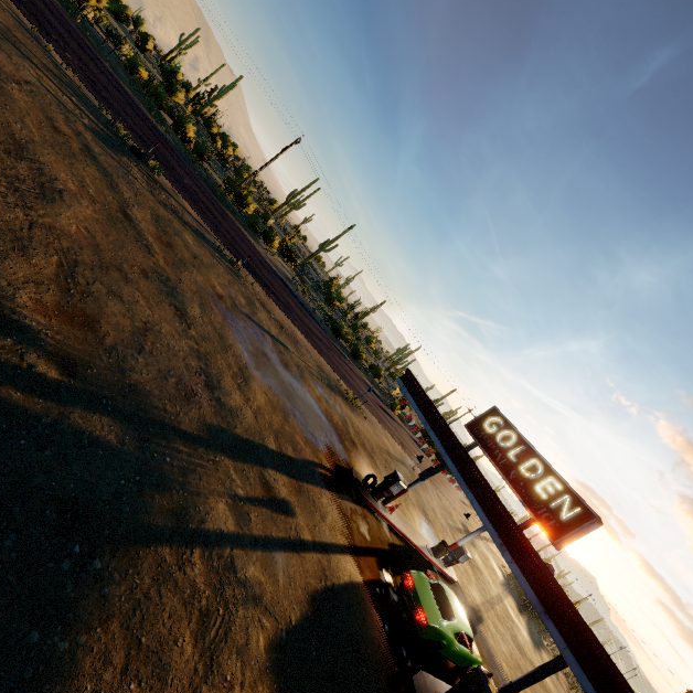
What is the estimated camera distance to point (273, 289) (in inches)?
943

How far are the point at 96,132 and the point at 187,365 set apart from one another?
1141 centimetres

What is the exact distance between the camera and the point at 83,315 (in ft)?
24.1

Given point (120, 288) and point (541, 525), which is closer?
point (120, 288)

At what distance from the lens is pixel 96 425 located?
595 centimetres

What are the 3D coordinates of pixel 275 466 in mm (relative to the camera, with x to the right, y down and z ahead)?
(-2080, 3478, 10243)

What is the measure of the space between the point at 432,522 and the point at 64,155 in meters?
26.6

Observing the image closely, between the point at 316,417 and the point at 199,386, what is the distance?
303 inches

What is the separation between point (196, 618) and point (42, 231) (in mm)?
8404

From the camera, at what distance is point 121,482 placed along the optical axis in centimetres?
570

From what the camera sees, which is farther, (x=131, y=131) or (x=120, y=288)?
(x=131, y=131)

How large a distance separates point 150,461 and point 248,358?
7274mm

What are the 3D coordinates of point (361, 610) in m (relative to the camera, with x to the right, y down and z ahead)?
(0.39, 7.17, 9.59)

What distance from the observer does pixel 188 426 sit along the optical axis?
8.00 metres

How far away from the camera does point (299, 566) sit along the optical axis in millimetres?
8445

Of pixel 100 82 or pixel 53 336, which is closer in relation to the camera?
pixel 53 336

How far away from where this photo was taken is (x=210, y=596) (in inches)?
231

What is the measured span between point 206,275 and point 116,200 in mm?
4062

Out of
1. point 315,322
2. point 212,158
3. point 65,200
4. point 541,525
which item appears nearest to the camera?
point 65,200

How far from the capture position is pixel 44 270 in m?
7.13

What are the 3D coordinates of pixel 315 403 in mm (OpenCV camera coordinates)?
(-1570, 2799, 17379)

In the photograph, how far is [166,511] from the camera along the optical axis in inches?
241

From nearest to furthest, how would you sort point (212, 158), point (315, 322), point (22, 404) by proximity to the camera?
1. point (22, 404)
2. point (315, 322)
3. point (212, 158)
